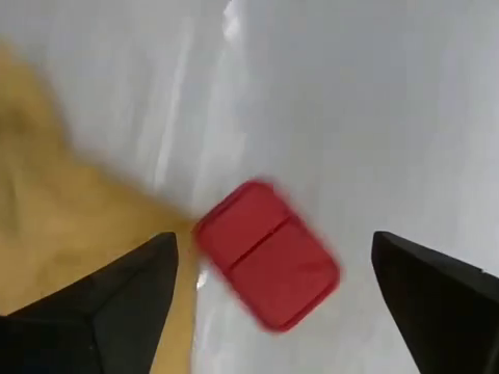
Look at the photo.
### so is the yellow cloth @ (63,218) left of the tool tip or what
yes

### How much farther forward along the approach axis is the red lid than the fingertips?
Around 4.0 centimetres forward.

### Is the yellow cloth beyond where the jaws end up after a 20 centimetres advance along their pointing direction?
no

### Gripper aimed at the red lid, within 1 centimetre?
no

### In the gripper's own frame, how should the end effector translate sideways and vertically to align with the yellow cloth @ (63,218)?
Go 12.1 centimetres left and 3.2 centimetres down.

